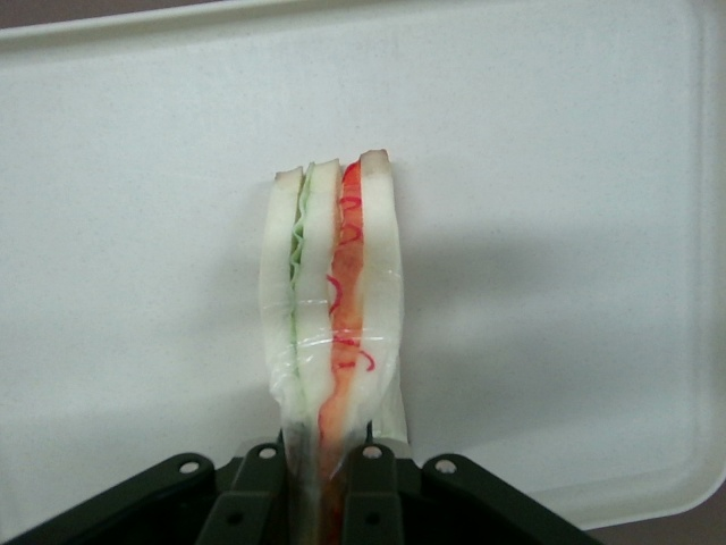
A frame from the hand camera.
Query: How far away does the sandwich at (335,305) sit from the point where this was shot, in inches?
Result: Somewhere near 5.6 in.
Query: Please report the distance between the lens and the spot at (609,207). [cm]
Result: Roughly 20.3 cm from the viewpoint.
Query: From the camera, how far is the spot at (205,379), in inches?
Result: It's roughly 8.2 in from the lens.
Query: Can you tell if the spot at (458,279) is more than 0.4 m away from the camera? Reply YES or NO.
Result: NO
